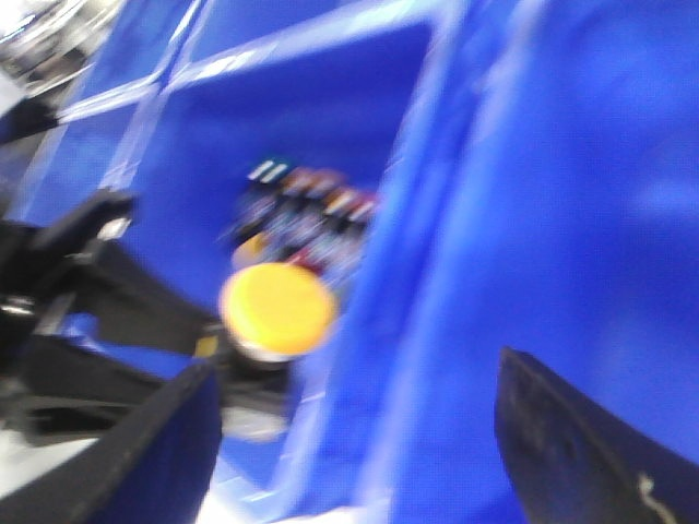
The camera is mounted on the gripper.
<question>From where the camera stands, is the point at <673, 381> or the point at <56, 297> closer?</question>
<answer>the point at <56, 297></answer>
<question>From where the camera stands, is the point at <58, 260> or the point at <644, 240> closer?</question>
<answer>the point at <58, 260></answer>
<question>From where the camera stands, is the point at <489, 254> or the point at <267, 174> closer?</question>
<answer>the point at <489, 254></answer>
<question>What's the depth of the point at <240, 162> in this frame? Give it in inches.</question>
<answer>24.9 in</answer>
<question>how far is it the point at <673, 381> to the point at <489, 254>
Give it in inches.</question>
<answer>6.5 in</answer>
